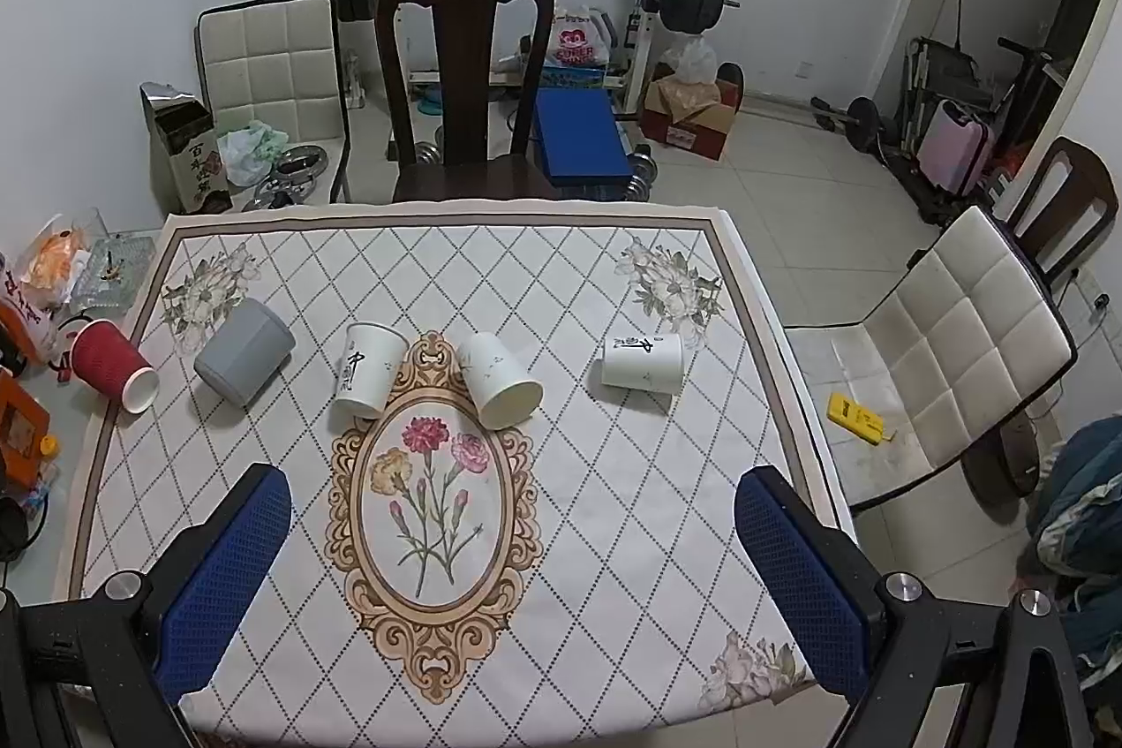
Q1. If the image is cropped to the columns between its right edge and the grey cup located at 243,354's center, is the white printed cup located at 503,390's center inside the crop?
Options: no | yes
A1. yes

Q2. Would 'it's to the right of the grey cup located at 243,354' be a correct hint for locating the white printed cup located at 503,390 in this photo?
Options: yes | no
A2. yes

